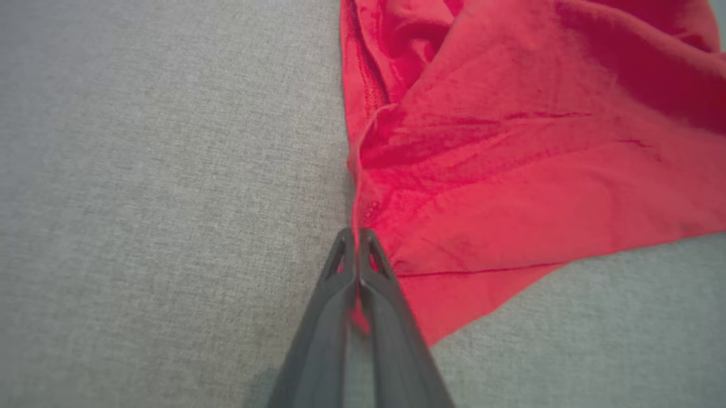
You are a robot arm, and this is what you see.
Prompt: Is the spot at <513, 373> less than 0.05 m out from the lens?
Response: No

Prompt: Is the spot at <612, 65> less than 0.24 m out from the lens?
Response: Yes

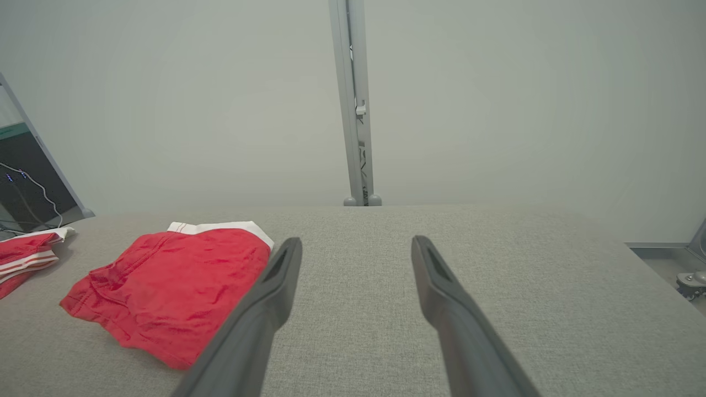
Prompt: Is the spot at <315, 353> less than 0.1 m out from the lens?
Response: No

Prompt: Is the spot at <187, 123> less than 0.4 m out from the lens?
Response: No

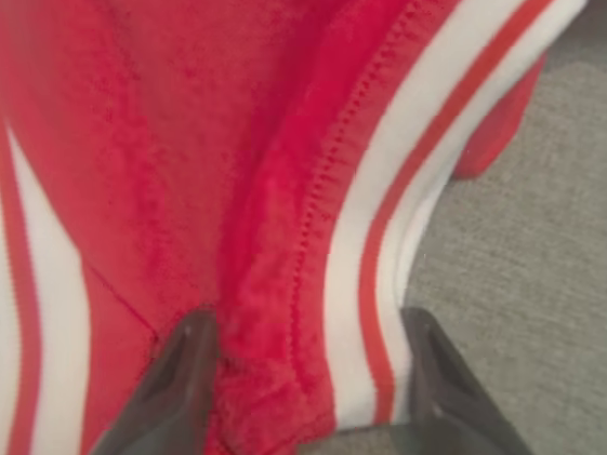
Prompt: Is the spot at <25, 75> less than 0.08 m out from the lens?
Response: No

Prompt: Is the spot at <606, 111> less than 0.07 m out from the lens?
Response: No

